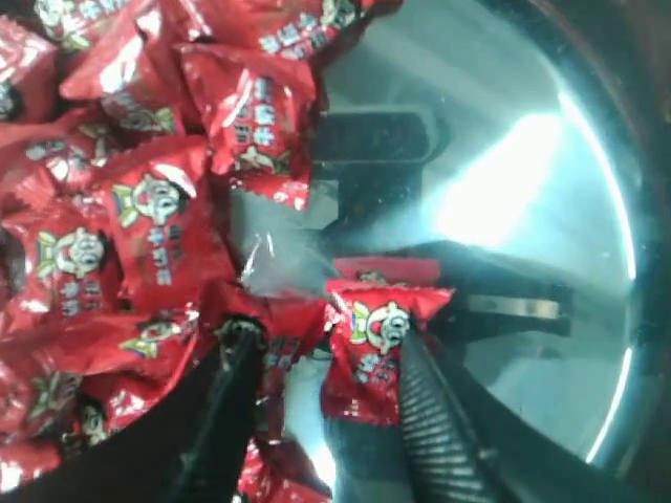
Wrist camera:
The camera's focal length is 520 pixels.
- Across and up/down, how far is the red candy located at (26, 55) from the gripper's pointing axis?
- 2.4 in left; 2.7 in up
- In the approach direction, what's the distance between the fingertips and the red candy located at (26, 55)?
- ~0.4 in
